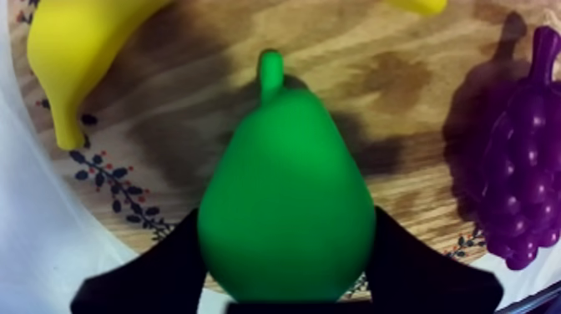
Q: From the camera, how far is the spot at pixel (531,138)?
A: The camera is 0.105 m from the spot at pixel (531,138).
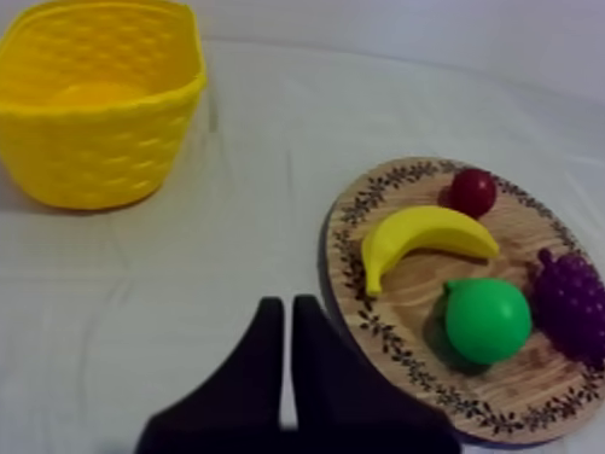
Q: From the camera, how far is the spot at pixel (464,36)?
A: The camera is 0.699 m from the spot at pixel (464,36).
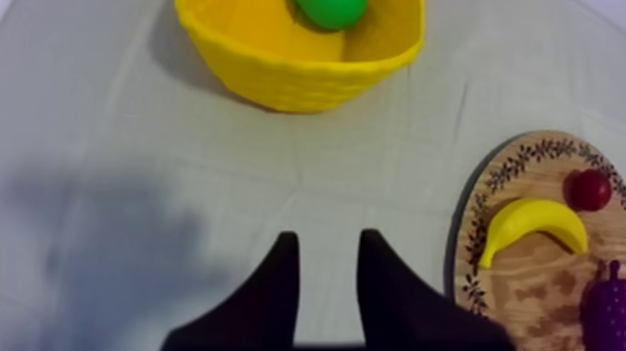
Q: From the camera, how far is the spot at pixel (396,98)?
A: The camera is 0.410 m from the spot at pixel (396,98).
